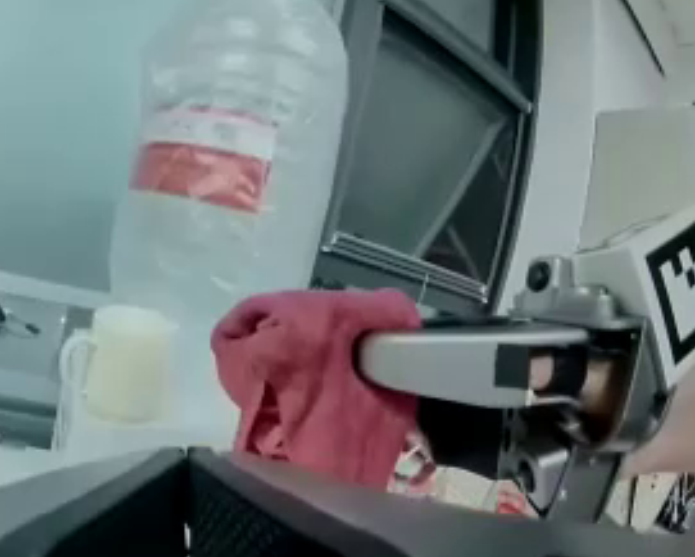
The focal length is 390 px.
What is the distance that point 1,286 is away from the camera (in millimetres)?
648

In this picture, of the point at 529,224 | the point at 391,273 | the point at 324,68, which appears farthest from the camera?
the point at 529,224

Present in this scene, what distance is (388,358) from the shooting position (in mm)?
184

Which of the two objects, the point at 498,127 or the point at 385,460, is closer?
the point at 385,460

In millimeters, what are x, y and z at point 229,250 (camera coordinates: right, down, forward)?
(-116, -29, 379)

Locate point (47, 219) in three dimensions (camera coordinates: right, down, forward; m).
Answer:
(-0.675, -0.140, 0.698)

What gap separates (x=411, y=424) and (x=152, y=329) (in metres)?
0.239

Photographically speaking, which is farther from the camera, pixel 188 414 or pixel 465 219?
pixel 465 219

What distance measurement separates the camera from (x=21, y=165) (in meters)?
0.634

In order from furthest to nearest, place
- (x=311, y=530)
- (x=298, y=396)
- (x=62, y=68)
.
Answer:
(x=62, y=68)
(x=298, y=396)
(x=311, y=530)

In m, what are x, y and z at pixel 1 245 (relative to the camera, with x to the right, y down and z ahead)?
(-0.772, -0.075, 0.637)

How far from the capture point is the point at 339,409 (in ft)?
0.595

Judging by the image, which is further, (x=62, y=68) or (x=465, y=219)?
(x=465, y=219)

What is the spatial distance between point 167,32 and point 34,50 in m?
0.599

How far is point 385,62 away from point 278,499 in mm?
1387

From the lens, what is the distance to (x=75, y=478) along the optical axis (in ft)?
0.236

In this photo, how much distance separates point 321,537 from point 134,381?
0.973 feet

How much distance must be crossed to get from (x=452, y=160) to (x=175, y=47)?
1.363 meters

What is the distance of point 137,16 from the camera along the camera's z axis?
0.728 m

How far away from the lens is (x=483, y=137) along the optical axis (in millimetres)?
1665

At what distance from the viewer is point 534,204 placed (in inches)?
63.32

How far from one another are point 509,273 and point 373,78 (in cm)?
91.4

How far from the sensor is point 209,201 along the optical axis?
0.364m
